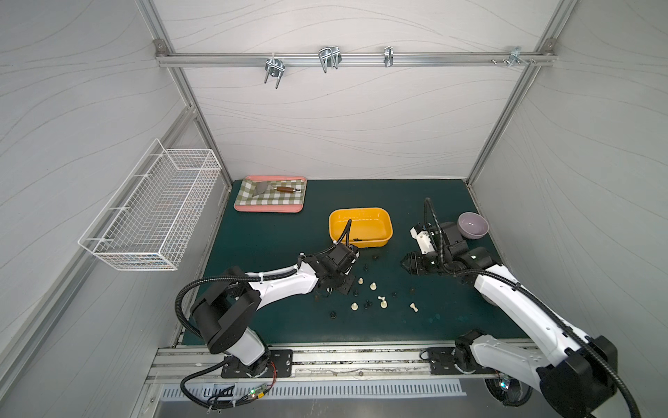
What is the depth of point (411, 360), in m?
0.768
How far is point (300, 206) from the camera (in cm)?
113.2
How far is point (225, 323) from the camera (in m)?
0.440
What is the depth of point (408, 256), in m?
0.733
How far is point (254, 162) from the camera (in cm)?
117.4
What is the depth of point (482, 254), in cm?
56.7
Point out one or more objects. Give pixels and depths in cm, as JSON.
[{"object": "green checkered cloth", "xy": [270, 195], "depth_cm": 117.3}, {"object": "wooden handled spatula", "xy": [261, 186], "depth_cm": 120.7}, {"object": "pink tray", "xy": [256, 208], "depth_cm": 112.9}, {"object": "purple bowl", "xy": [470, 225], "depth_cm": 104.9}]
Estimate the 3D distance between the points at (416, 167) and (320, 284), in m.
0.800
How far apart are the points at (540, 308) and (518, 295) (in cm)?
3.6
